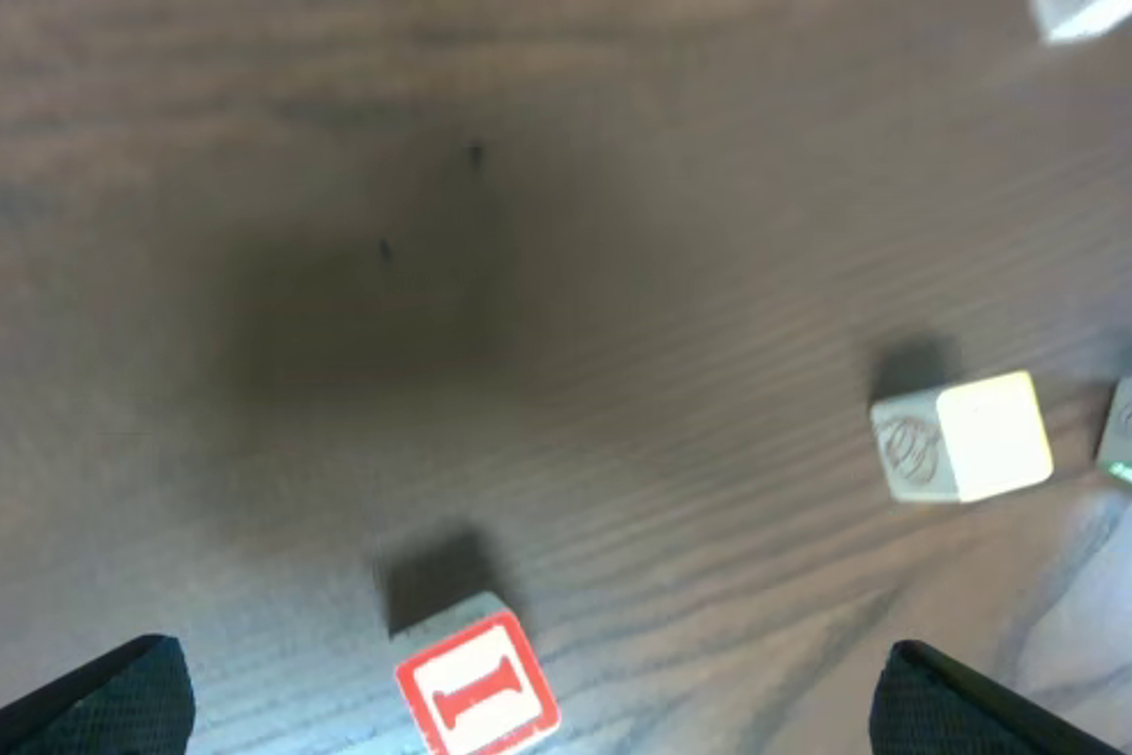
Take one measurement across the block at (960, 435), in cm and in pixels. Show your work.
Actual span ≈ 3.0 cm
Opposite edges: (951, 388), (974, 500)
Span in the image = √((974 - 951)² + (500 - 388)²) = 114 px
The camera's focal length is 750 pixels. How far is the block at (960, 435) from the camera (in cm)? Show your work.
Depth = focal length × actual span / span in the image = 750 × 3.0 / 114 = 19.7 cm
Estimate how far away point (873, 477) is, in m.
0.223
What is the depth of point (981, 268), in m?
0.237
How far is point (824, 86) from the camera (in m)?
0.232
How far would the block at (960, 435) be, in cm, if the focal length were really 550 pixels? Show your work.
Depth = focal length × actual span / span in the image = 550 × 3.0 / 114 = 14.5 cm
